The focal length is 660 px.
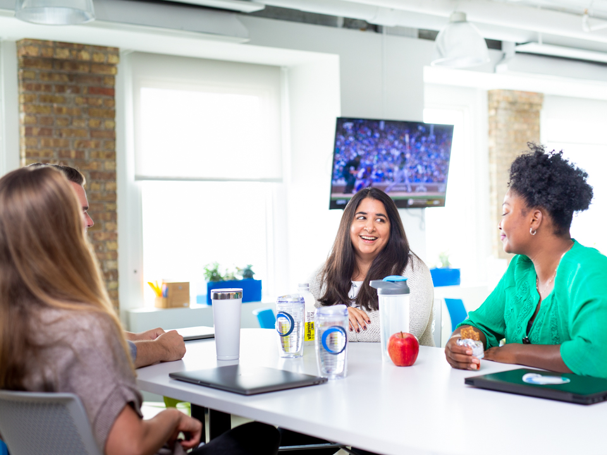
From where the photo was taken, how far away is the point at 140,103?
16.8 feet

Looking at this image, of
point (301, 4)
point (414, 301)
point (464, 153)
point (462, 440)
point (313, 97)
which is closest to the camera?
point (462, 440)

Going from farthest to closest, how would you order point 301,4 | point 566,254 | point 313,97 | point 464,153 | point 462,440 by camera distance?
point 464,153, point 313,97, point 301,4, point 566,254, point 462,440

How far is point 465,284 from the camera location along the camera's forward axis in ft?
21.2

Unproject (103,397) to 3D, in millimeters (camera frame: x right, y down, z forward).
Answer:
(-367, 313, 1219)

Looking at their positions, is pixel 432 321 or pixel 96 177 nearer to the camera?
pixel 432 321

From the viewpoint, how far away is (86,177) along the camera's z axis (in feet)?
15.3

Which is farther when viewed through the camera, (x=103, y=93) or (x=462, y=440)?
(x=103, y=93)

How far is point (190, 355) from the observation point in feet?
6.97

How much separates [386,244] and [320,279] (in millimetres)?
325

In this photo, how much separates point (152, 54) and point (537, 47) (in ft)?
10.9

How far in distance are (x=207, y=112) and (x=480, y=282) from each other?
3270mm

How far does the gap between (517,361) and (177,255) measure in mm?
3811

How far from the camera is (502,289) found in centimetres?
219

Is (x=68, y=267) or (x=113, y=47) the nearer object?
(x=68, y=267)

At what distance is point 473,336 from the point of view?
6.74ft

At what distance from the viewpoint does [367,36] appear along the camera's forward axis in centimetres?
534

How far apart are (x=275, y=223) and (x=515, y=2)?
2.72 metres

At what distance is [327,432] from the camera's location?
1.25m

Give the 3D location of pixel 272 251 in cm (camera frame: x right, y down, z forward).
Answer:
(-26, 20, 571)

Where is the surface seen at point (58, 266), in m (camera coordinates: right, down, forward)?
(-0.47, 0.08, 1.27)

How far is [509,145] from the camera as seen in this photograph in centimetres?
711

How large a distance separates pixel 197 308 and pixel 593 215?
5345mm
